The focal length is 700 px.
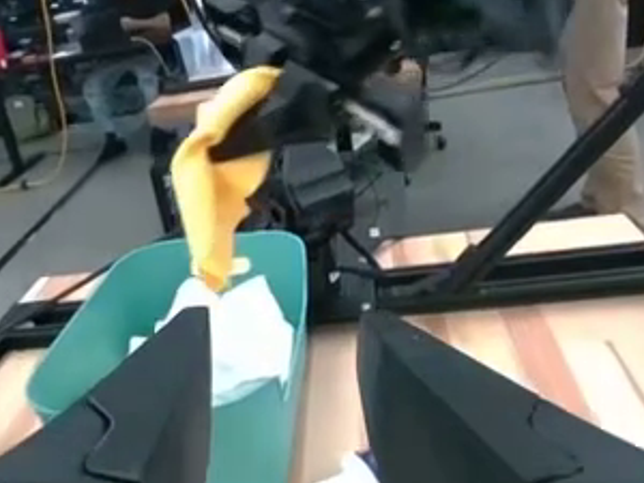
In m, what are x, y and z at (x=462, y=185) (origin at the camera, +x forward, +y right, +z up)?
(3.171, 0.605, 0.248)

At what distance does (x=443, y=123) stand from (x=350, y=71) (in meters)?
3.749

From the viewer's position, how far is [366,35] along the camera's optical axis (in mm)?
427

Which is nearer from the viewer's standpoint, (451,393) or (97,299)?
(451,393)

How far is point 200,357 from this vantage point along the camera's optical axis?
3.43 inches

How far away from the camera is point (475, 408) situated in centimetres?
7.5

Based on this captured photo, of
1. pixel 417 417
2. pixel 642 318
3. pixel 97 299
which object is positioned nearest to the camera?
pixel 417 417

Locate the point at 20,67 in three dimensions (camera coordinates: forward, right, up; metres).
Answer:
(4.115, -1.886, 1.089)

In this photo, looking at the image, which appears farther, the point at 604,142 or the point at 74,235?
the point at 74,235

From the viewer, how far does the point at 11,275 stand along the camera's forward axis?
2960 mm

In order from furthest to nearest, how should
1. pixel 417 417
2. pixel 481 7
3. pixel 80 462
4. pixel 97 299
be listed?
pixel 97 299 → pixel 481 7 → pixel 417 417 → pixel 80 462

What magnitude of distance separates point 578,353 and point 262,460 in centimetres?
31.0

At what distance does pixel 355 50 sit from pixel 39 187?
4060 millimetres

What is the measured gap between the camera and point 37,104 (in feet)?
14.507

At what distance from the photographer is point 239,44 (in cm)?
48.5

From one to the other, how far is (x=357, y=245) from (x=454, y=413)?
27.50 inches

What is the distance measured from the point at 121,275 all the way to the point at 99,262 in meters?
2.402

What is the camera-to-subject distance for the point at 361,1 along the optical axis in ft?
1.323

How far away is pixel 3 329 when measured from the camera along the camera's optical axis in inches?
30.79

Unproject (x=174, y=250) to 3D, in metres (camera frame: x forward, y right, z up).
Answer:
(0.689, -0.149, -0.009)

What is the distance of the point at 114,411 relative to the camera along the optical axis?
69 mm

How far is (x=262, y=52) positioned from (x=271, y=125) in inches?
1.87

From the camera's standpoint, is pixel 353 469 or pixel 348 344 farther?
pixel 348 344
